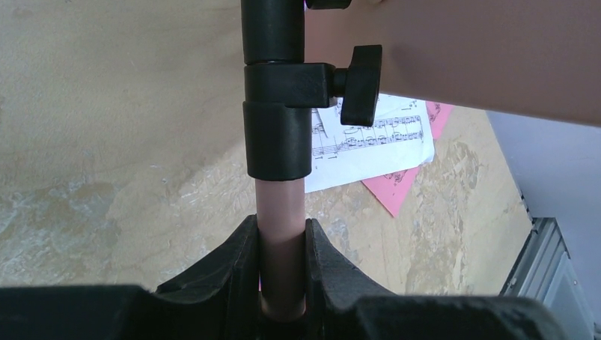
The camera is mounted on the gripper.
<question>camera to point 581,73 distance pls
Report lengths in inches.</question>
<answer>Around 3.6 inches.</answer>
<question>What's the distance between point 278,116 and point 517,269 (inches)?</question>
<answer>Roughly 23.3 inches.</answer>
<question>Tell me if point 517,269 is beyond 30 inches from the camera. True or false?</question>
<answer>False</answer>
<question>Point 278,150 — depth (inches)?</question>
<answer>Estimated at 4.3 inches.</answer>
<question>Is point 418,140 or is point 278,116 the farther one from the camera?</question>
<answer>Point 418,140 is farther.</answer>
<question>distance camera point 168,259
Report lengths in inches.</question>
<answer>It's 9.6 inches away.</answer>
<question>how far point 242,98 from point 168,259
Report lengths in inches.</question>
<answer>approx 5.8 inches</answer>
